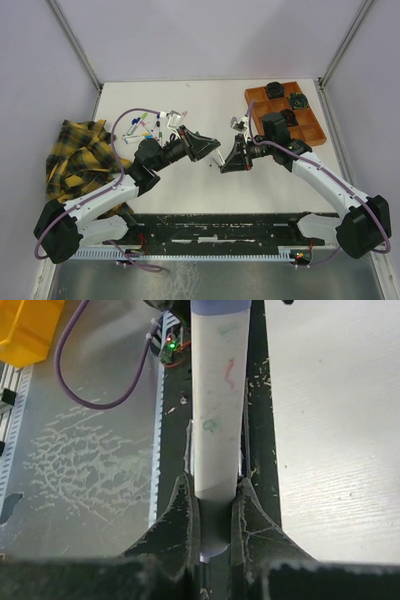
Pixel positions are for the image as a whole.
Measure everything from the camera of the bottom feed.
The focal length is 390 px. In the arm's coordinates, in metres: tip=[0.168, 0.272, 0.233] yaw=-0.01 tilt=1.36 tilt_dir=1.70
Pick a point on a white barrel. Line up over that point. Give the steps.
White barrel: pixel (219, 397)
Spot straight below the gripper: (364, 554)
Gap right in the image ≈ 0.032 m, ignoring height (the point only appears left of the landing spot because of the viewpoint)
Gap up in the image ≈ 0.001 m
Image right, in the arm's axes = (cos(yaw), sin(yaw)) = (cos(-0.01), sin(-0.01)) = (1.000, -0.010)
Image up, in the arm's axes = (-sin(yaw), cos(yaw)) = (0.010, 1.000)
Move = gap right × image right + gap up × image up = 0.032 × (1.000, -0.010) + 0.001 × (0.010, 1.000) = (0.032, 0.001) m
Target = tip + move = (0.168, 0.272) + (0.032, 0.001) = (0.200, 0.273) m
Distance to move = √(0.032² + 0.001²) = 0.032 m
Lined up before moving (within 0.02 m)? 0.032 ≥ 0.02, so no
